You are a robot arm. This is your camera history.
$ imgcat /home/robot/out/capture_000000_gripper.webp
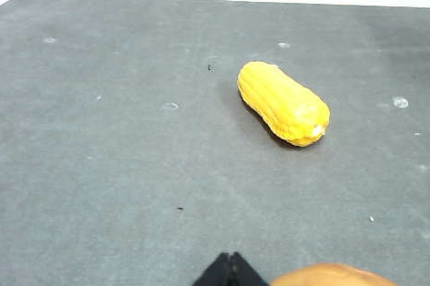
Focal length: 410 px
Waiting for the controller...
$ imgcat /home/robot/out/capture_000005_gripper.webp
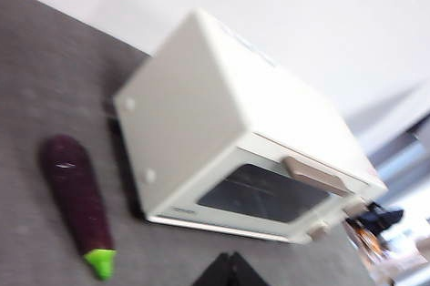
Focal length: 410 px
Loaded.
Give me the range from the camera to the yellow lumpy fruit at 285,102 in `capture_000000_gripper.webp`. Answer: Its depth is about 0.341 m.
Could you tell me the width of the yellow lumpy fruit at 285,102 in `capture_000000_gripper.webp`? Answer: My estimate is 0.046 m.
